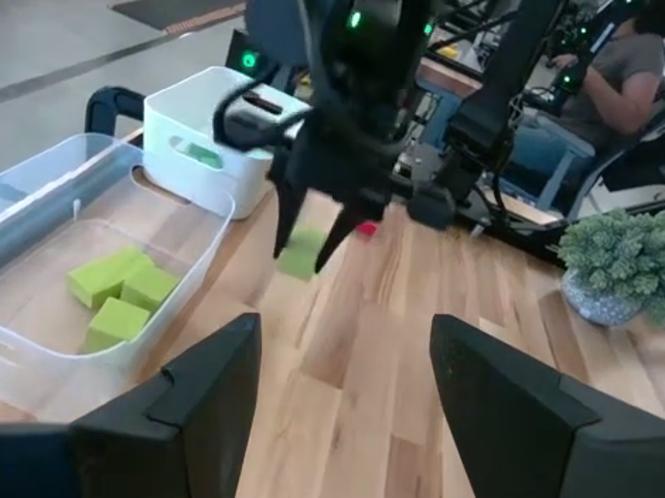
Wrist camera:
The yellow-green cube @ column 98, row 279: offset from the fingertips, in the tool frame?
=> 16.8 cm left, 7.4 cm down, 21.2 cm forward.
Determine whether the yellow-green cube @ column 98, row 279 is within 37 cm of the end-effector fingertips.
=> Yes.
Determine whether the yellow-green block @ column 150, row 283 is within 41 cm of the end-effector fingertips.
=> Yes.
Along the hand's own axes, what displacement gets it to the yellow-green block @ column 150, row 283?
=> 12.8 cm left, 7.5 cm down, 20.7 cm forward.
